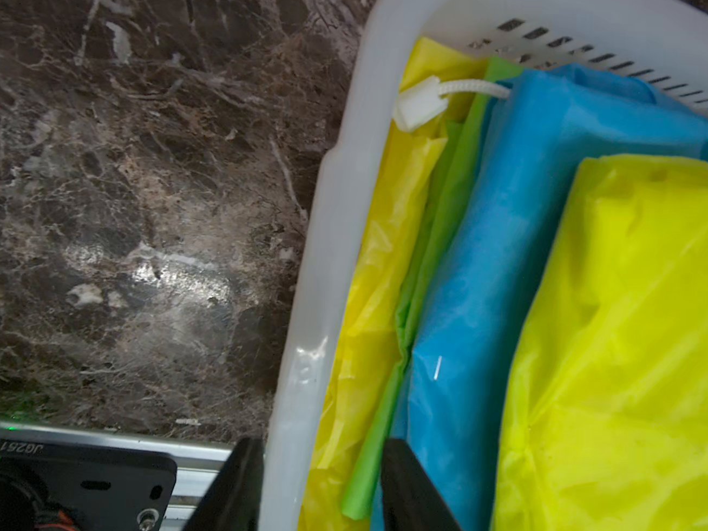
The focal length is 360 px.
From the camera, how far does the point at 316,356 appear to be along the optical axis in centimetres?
11.8

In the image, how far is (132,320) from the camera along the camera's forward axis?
19.7cm

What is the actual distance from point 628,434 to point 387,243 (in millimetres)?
115

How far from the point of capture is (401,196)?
0.473ft

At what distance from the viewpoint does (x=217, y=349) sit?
221mm

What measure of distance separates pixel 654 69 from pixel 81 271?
10.51 inches

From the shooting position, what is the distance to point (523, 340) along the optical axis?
0.462ft

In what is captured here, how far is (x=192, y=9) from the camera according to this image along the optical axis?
0.160m

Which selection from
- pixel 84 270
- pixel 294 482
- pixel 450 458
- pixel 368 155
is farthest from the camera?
pixel 84 270

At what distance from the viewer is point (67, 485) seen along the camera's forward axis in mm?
204

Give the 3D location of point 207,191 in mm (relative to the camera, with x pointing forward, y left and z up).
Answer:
(189, 80, 37)

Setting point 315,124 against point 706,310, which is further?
point 315,124

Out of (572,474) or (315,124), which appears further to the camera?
(315,124)

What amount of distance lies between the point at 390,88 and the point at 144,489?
10.19 inches

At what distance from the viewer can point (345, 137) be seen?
0.333 ft

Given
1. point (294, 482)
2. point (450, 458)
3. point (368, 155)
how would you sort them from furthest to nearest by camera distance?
point (450, 458)
point (294, 482)
point (368, 155)

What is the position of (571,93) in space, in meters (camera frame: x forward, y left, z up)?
(0.124, -0.071, 0.053)

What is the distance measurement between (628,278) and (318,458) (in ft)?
0.470

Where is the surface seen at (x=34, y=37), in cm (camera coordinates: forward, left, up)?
(14.2, 13.9, 9.3)

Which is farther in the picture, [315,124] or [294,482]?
[315,124]

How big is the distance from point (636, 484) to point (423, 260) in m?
0.120

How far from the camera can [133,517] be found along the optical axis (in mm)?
223

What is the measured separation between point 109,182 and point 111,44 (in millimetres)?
59
